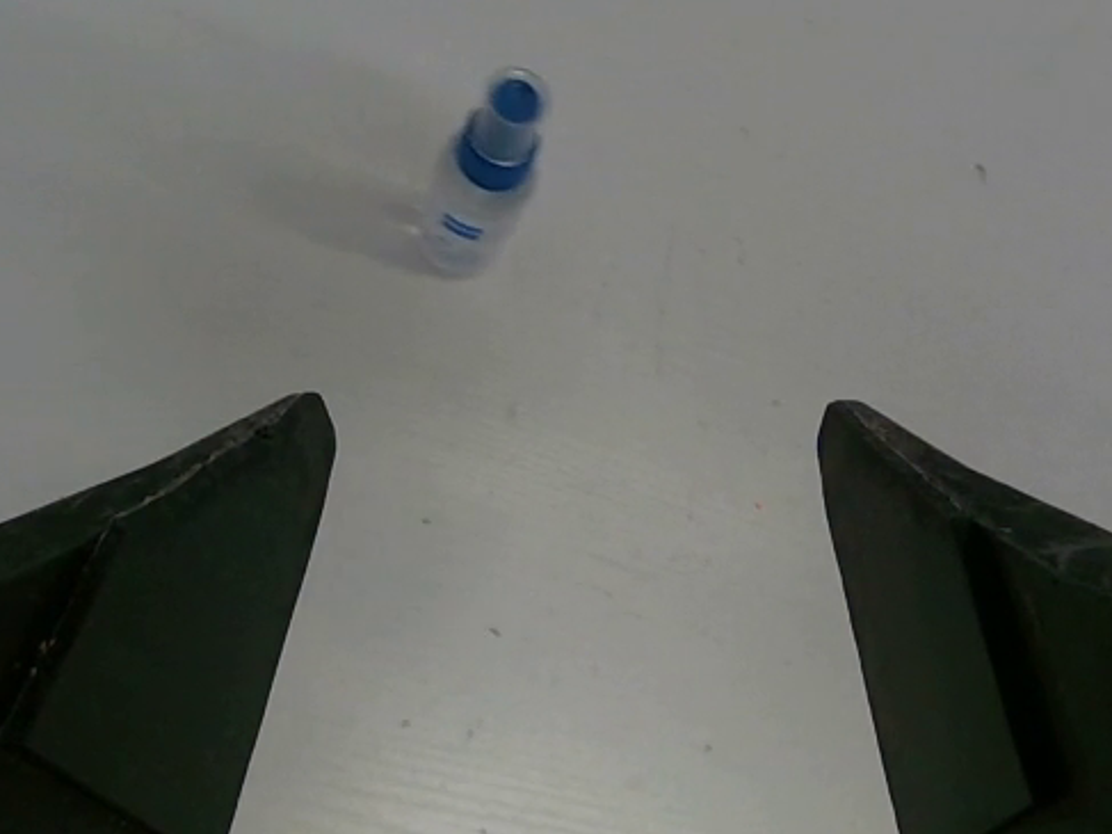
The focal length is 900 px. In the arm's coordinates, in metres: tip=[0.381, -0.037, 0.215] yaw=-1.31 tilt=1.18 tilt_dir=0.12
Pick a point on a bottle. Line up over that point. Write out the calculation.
Bottle: at (480, 193)
Where the gripper would land: (423, 497)
Gap right in the picture ≈ 0.002 m
Gap up in the picture ≈ 0.084 m
Picture right, in the arm's axes = (cos(yaw), sin(yaw)) = (cos(-1.31), sin(-1.31)) = (0.258, -0.966)
Picture up, in the arm's axes = (-sin(yaw), cos(yaw)) = (0.966, 0.258)
Move = gap right × picture right + gap up × picture up = 0.002 × (0.258, -0.966) + 0.084 × (0.966, 0.258) = (0.082, 0.020) m
New position = tip + move = (0.381, -0.037) + (0.082, 0.020) = (0.463, -0.017) m
Distance to move = √(0.082² + 0.020²) = 0.084 m
Lined up before moving (within 0.02 m)? 0.084 ≥ 0.02, so no
